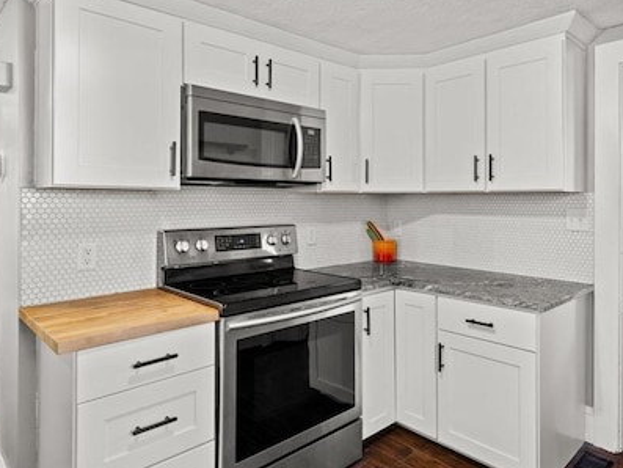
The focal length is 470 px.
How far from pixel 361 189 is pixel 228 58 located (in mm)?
1092

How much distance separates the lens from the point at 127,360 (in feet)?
5.82

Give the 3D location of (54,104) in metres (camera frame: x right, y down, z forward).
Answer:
(-0.96, -0.50, 1.93)

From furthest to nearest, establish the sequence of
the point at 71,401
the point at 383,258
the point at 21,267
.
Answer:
1. the point at 383,258
2. the point at 21,267
3. the point at 71,401

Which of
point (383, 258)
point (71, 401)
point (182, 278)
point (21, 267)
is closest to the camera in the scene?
point (71, 401)

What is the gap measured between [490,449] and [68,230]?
7.14 feet

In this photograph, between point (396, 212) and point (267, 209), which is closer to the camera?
point (267, 209)

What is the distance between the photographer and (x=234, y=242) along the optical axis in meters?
2.67

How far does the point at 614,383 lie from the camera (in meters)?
2.35

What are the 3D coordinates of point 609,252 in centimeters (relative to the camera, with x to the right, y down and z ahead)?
(157, 10, 231)

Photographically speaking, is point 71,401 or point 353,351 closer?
point 71,401

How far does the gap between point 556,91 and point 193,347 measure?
2035 mm

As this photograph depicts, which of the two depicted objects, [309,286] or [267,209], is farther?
[267,209]

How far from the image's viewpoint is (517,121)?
237 centimetres

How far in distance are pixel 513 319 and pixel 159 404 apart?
4.92 ft

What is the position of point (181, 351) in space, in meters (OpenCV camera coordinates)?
(-0.47, 0.43, 1.88)

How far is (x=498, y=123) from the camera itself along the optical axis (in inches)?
96.5

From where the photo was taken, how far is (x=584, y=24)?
2162 millimetres

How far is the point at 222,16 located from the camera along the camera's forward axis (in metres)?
2.28

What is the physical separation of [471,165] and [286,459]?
1.76 metres

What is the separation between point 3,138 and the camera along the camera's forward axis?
231 centimetres

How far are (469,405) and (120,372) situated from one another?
1587 mm

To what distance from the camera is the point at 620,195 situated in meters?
2.27
